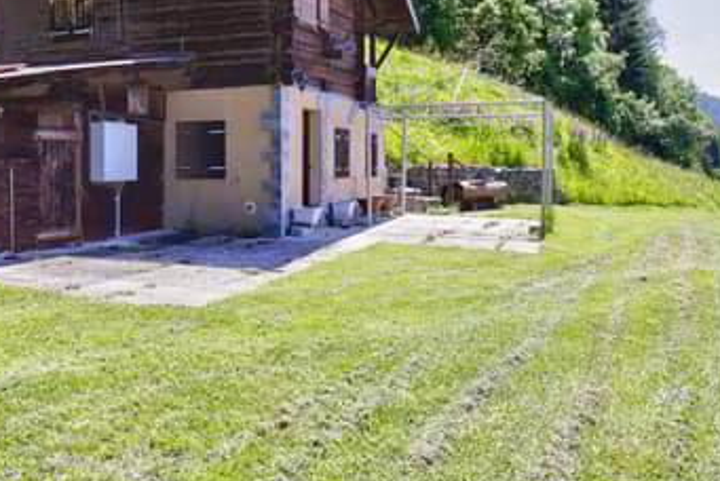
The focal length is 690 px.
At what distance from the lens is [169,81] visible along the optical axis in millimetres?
13798

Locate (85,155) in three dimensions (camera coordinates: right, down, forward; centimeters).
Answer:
(-505, -156, 1197)

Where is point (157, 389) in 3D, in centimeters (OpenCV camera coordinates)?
(-140, 101, 469)

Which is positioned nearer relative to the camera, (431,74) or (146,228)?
(146,228)

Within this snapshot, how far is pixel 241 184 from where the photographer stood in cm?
1396

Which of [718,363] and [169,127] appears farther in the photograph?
[169,127]

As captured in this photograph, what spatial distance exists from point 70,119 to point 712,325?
982 centimetres

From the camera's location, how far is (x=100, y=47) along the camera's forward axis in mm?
14482

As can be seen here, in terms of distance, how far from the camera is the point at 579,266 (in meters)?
11.5

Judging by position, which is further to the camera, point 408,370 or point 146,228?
point 146,228

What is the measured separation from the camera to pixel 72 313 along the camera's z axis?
21.6 feet

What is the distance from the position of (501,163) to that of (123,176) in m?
16.9

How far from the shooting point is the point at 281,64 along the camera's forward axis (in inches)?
533

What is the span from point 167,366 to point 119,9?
11.6m

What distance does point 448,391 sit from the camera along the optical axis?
5.16 m

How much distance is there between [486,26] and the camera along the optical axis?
41160mm

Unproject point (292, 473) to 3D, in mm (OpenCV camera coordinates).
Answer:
(-375, 1184, 3700)

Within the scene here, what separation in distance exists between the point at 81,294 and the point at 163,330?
189 cm

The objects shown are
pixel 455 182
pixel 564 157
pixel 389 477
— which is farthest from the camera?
pixel 564 157

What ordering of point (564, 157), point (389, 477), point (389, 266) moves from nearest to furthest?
point (389, 477)
point (389, 266)
point (564, 157)

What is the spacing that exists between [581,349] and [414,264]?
4515 mm

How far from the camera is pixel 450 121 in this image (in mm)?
26750

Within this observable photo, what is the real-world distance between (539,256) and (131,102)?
795 centimetres
